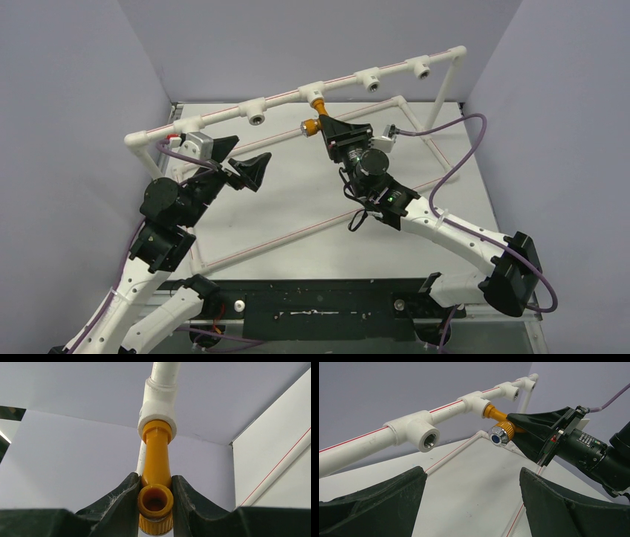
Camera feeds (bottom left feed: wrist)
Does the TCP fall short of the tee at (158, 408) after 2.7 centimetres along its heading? Yes
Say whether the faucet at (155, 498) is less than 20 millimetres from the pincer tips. No
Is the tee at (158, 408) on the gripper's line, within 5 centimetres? Yes
